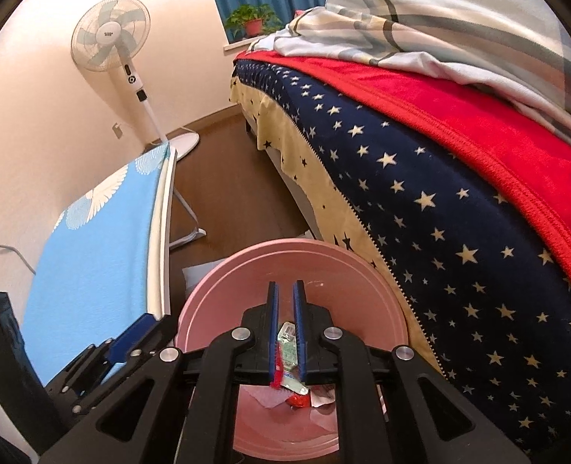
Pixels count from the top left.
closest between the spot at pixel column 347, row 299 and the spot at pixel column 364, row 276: the spot at pixel column 364, row 276
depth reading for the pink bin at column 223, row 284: 28.5 cm
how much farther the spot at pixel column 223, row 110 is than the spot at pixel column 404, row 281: 119.8 cm
